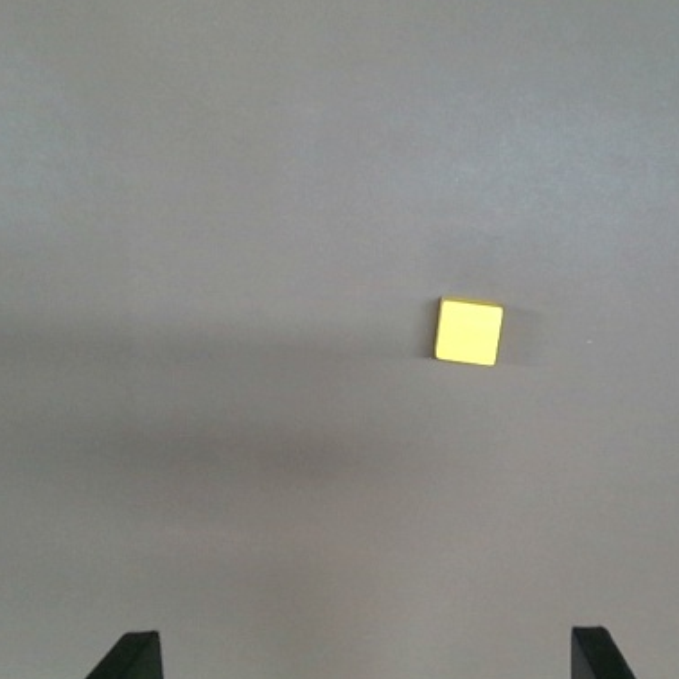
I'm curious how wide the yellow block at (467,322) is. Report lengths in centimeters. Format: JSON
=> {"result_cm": 5.0}
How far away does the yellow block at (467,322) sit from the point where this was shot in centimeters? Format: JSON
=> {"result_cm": 57.0}
